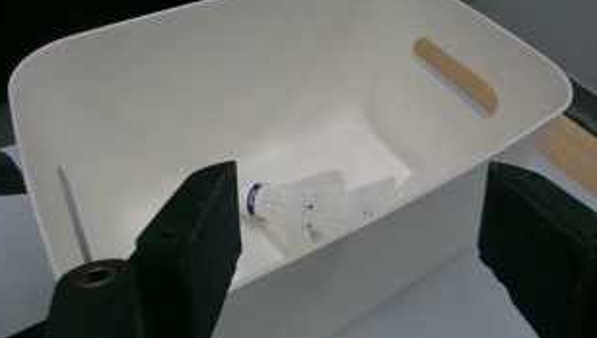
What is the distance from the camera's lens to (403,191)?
0.345 meters

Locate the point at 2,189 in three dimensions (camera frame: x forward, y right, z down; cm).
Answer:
(21.0, -14.1, 1.0)

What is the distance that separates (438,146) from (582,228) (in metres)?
0.275

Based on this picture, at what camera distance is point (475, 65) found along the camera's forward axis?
27.4cm

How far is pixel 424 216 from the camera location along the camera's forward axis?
0.629 ft

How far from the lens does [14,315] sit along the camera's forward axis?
0.287 m

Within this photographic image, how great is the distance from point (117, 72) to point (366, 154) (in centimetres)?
20.9

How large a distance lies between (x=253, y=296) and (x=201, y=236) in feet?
0.278

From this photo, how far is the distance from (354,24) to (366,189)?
0.424ft

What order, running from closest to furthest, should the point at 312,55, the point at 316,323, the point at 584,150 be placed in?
the point at 316,323 < the point at 312,55 < the point at 584,150

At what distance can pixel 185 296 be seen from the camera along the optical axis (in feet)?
0.234

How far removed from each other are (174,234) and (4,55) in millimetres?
1092

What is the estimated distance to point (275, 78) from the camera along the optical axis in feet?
1.083

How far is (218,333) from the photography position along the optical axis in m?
0.167

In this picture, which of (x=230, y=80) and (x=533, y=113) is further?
(x=230, y=80)

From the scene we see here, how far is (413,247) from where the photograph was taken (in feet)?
0.723

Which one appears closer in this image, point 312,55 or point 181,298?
point 181,298

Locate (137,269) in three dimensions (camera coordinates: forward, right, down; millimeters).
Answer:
(71, -26, 16)

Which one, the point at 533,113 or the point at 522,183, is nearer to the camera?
the point at 522,183

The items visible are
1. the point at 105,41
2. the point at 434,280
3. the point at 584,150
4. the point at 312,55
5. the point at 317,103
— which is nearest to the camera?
the point at 105,41

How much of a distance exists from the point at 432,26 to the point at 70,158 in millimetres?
249

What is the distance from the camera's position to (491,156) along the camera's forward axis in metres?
0.183

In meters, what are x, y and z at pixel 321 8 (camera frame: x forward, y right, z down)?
(0.307, 0.017, -0.117)
